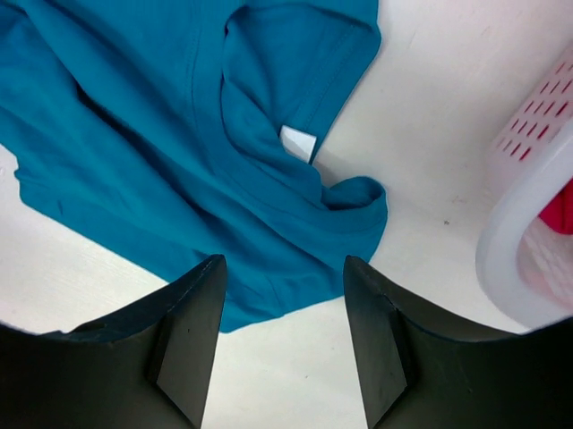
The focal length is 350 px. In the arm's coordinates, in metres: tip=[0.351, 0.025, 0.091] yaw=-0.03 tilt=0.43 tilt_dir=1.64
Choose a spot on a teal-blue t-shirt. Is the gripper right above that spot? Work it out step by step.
Teal-blue t-shirt: pixel (146, 109)
Going straight down, the gripper lands at: (290, 205)
Gap right in the picture ≈ -0.075 m
Gap up in the picture ≈ 0.056 m
Picture right, in the arm's axes = (cos(yaw), sin(yaw)) = (cos(-0.03), sin(-0.03)) = (1.000, -0.030)
Picture up, in the arm's axes = (-sin(yaw), cos(yaw)) = (0.030, 1.000)
Move = gap right × picture right + gap up × picture up = -0.075 × (1.000, -0.030) + 0.056 × (0.030, 1.000) = (-0.073, 0.058) m
Target = tip + move = (0.351, 0.025) + (-0.073, 0.058) = (0.278, 0.083) m
Distance to move = √((-0.073)² + 0.058²) = 0.093 m
Lined up (within 0.02 m)? 0.093 ≥ 0.02, so no
